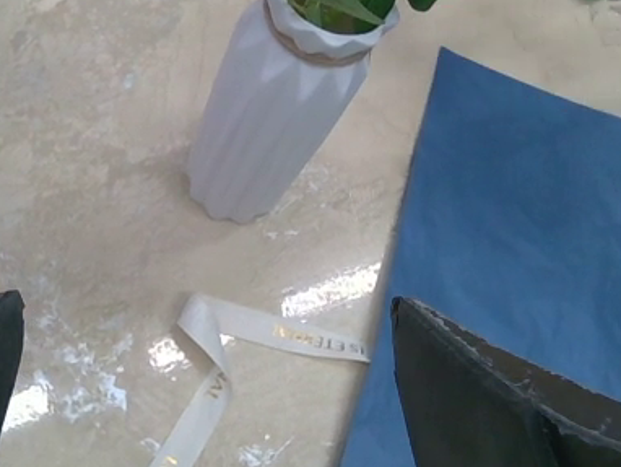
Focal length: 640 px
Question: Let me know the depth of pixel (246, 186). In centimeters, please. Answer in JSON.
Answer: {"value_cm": 43.4}

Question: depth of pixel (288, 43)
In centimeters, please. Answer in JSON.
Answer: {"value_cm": 30.5}

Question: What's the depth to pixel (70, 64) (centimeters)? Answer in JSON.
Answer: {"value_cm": 51.0}

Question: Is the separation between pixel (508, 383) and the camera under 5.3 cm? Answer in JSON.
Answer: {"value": false}

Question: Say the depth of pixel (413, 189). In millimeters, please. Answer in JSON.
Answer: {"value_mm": 576}

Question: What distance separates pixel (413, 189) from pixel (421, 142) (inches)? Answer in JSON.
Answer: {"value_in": 2.0}

